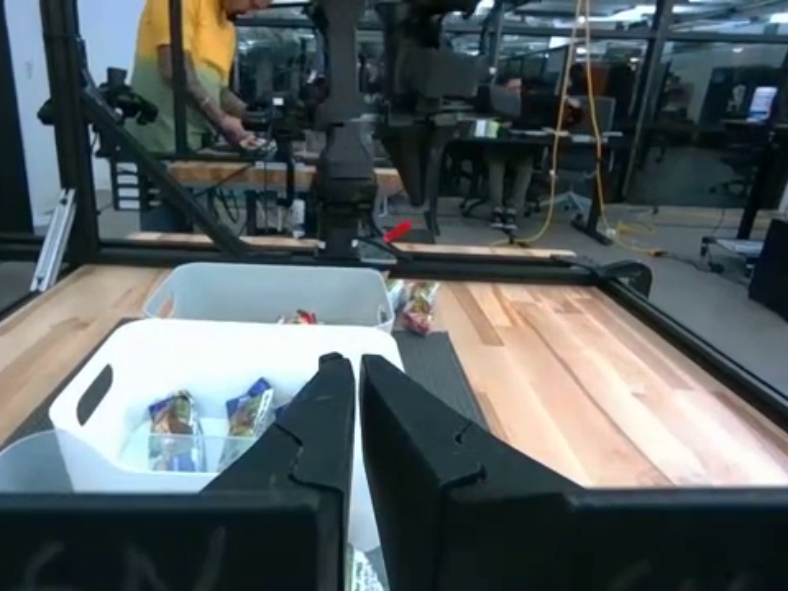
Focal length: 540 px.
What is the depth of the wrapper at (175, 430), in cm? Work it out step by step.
True span ≈ 3.4 cm
Edge pixels: (151, 430), (201, 430)
Span in the image = 201 − 151 = 50 px
Depth = focal length × true span ÷ span in the image = 540 × 3.4 ÷ 50 = 36.7 cm
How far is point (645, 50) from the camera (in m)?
3.918
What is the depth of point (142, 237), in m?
0.845
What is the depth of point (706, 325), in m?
2.700
